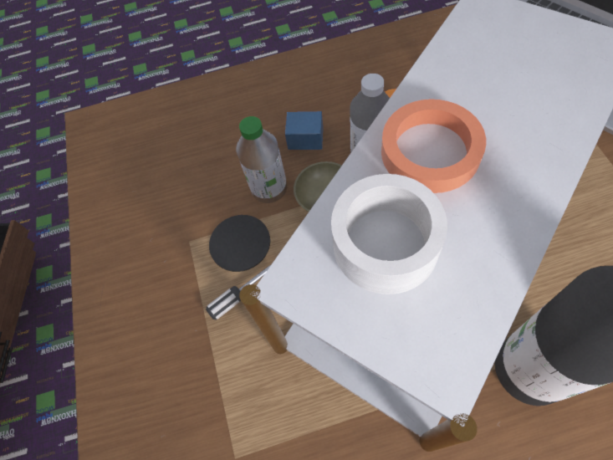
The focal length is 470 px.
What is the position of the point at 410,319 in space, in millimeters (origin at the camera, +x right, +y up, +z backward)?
(94, -81, -432)

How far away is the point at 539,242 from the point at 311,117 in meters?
0.424

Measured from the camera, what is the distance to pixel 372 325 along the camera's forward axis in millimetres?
433

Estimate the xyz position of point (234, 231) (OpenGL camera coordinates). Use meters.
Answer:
(-0.110, -0.002, -0.727)

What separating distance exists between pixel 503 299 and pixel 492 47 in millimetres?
319

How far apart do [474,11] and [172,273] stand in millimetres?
550

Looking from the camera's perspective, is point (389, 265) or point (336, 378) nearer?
point (389, 265)

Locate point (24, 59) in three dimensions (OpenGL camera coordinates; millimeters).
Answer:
(-1298, 784, -2155)

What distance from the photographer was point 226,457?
590 millimetres

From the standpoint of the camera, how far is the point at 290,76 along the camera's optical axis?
86.9cm

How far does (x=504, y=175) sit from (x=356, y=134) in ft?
0.847

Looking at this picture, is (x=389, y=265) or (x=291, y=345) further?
(x=291, y=345)

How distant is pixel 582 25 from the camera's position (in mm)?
575

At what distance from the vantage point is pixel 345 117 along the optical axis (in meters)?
0.814

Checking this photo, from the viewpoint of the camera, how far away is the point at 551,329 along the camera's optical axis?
0.433 meters

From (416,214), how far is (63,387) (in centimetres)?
140.3

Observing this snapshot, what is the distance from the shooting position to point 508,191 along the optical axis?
0.482 metres

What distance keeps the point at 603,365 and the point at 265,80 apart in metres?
0.692

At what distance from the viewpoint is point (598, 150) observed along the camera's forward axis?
73.8 cm

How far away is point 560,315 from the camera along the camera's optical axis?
41.3 cm
